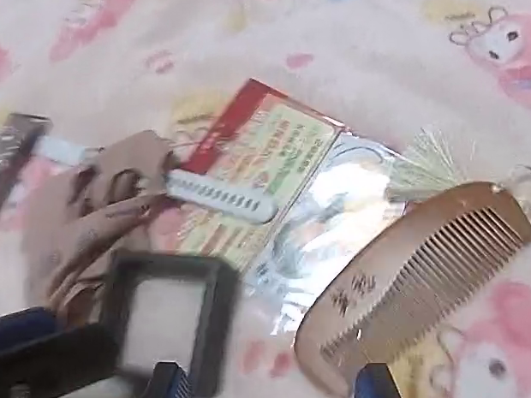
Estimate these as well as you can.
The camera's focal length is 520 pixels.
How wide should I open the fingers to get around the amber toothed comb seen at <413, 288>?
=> The amber toothed comb seen at <413, 288> measures 1.9in across.
